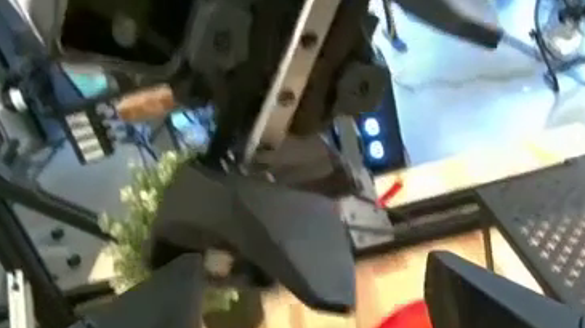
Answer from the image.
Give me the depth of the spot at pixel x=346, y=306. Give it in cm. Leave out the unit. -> 11.6
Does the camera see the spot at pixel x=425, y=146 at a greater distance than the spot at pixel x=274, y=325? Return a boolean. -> true
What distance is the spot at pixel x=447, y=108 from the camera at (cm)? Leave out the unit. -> 296.8
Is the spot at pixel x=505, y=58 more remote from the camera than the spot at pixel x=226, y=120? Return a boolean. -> true
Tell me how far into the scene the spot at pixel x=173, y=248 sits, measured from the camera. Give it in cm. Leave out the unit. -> 18.7
